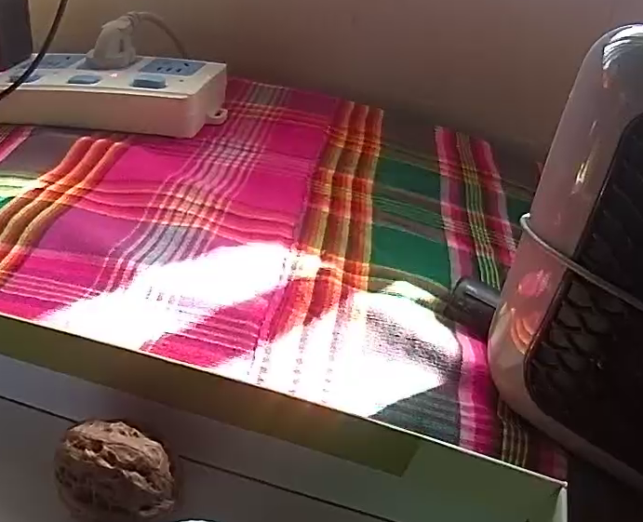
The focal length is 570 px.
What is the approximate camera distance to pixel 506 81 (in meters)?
0.397

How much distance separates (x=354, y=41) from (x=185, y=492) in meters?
0.362

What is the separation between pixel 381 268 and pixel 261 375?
8.4 cm

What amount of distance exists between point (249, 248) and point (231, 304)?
0.037 metres

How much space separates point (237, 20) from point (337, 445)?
1.240 ft

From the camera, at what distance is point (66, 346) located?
0.127 m

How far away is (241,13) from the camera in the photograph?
0.416m

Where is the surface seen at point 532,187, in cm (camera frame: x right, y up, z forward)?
(13.7, 5.3, 35.4)

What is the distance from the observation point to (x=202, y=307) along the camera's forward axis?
0.195 meters

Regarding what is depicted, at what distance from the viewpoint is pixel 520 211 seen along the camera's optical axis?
1.047 ft

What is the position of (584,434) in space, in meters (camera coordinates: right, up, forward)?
(0.085, -0.047, 0.161)

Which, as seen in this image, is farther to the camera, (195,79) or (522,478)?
(195,79)

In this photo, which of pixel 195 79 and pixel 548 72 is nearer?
pixel 195 79

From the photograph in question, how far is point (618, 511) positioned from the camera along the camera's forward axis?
0.162 metres

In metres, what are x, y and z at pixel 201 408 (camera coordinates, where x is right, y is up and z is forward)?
(-0.028, -0.034, 0.128)

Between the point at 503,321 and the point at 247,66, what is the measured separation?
32.8 cm

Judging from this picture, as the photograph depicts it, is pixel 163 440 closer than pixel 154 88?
Yes

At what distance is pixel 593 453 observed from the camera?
0.535 feet

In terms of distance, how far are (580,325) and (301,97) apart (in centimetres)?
28.9

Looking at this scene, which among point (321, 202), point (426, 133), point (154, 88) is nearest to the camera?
point (321, 202)

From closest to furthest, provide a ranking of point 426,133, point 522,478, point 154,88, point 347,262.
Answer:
point 522,478 < point 347,262 < point 154,88 < point 426,133

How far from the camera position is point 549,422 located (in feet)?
0.548

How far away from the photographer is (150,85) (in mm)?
301
